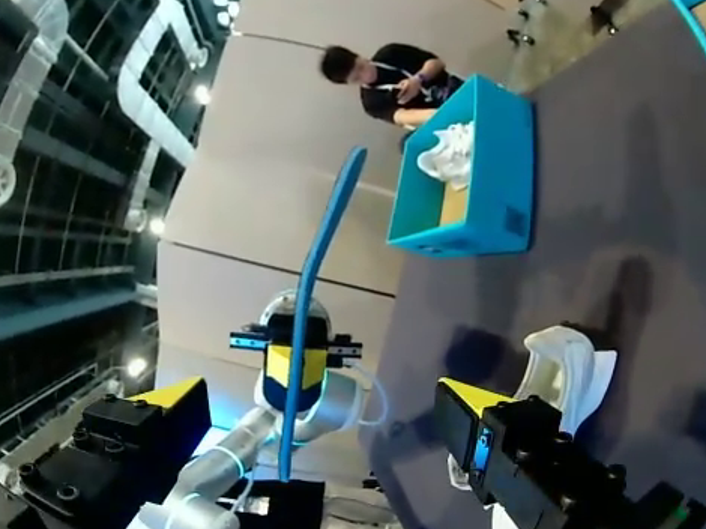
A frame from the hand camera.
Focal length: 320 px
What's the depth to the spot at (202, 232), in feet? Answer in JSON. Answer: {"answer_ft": 5.4}
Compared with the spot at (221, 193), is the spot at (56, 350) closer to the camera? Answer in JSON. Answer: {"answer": false}
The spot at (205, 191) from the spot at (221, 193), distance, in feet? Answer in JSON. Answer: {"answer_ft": 0.3}
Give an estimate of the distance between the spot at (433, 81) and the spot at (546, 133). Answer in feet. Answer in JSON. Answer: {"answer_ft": 3.8}
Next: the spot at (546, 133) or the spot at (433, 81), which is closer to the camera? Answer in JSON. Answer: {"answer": "spot at (546, 133)"}
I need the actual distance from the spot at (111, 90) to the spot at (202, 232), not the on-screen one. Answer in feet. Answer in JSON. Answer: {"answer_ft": 12.2}
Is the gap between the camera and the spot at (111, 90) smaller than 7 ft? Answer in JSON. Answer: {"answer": false}
